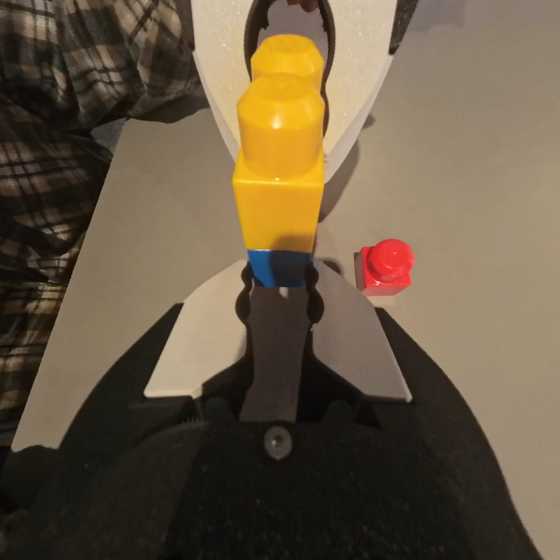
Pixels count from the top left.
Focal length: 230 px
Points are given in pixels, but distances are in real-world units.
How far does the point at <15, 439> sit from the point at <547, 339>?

Estimated: 469 mm.

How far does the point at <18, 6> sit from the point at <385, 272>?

Estimated: 388 mm.

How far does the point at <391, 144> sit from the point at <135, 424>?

Estimated: 293 mm.

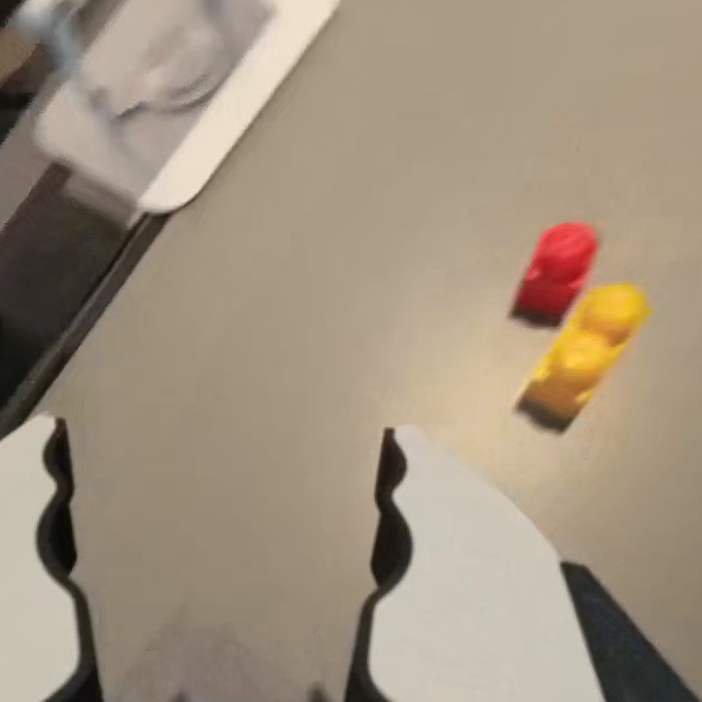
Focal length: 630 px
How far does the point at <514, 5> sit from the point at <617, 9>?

Estimated: 66 mm.

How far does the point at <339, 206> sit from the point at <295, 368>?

Estimated: 123 mm.

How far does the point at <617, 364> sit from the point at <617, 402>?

Estimated: 24 mm.

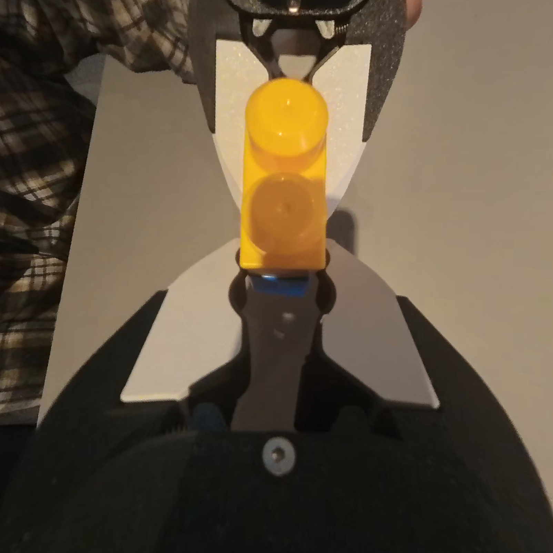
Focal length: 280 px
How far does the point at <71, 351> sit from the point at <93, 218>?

Estimated: 131 mm.

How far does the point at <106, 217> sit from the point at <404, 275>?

Estimated: 284 mm.

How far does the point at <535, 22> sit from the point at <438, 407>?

Estimated: 332 mm.

